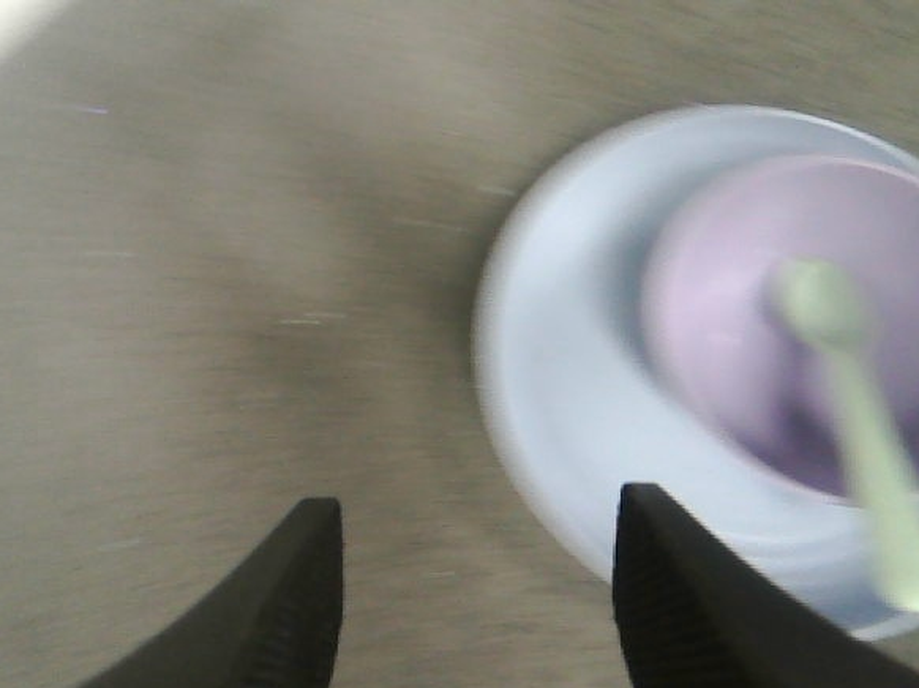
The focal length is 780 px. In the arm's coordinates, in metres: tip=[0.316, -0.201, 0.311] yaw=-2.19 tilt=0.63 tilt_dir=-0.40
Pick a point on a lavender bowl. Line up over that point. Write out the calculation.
Lavender bowl: at (915, 243)
Spot straight below the gripper: (543, 533)
Gap right in the image ≈ 0.156 m
Gap up in the image ≈ 0.119 m
Image right, in the arm's axes = (cos(yaw), sin(yaw)) = (cos(-2.19), sin(-2.19)) = (-0.580, -0.814)
Image up, in the arm's axes = (-sin(yaw), cos(yaw)) = (0.814, -0.580)
Move = gap right × image right + gap up × image up = 0.156 × (-0.580, -0.814) + 0.119 × (0.814, -0.580) = (0.006, -0.196) m
Goal = tip + move = (0.316, -0.201) + (0.006, -0.196) = (0.322, -0.397) m
Distance to move = √(0.006² + (-0.196)²) = 0.196 m
Already lined up (within 0.02 m)? 0.196 ≥ 0.02, so no
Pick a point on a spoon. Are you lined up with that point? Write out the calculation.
Spoon: at (817, 299)
Spot straight below the gripper: (543, 533)
Gap right in the image ≈ 0.119 m
Gap up in the image ≈ 0.098 m
Image right, in the arm's axes = (cos(yaw), sin(yaw)) = (cos(-2.19), sin(-2.19)) = (-0.580, -0.814)
Image up, in the arm's axes = (-sin(yaw), cos(yaw)) = (0.814, -0.580)
Move = gap right × image right + gap up × image up = 0.119 × (-0.580, -0.814) + 0.098 × (0.814, -0.580) = (0.011, -0.154) m
Goal = tip + move = (0.316, -0.201) + (0.011, -0.154) = (0.327, -0.355) m
Distance to move = √(0.011² + (-0.154)²) = 0.154 m
Lined up (within 0.02 m)? 0.154 ≥ 0.02, so no
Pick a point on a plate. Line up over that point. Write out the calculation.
Plate: at (581, 422)
Spot straight below the gripper: (543, 533)
Gap right in the image ≈ 0.018 m
Gap up in the image ≈ 0.046 m
Image right, in the arm's axes = (cos(yaw), sin(yaw)) = (cos(-2.19), sin(-2.19)) = (-0.580, -0.814)
Image up, in the arm's axes = (-sin(yaw), cos(yaw)) = (0.814, -0.580)
Move = gap right × image right + gap up × image up = 0.018 × (-0.580, -0.814) + 0.046 × (0.814, -0.580) = (0.027, -0.041) m
Goal = tip + move = (0.316, -0.201) + (0.027, -0.041) = (0.343, -0.242) m
Distance to move = √(0.027² + (-0.041)²) = 0.049 m
Already lined up (within 0.02 m)? 0.049 ≥ 0.02, so no
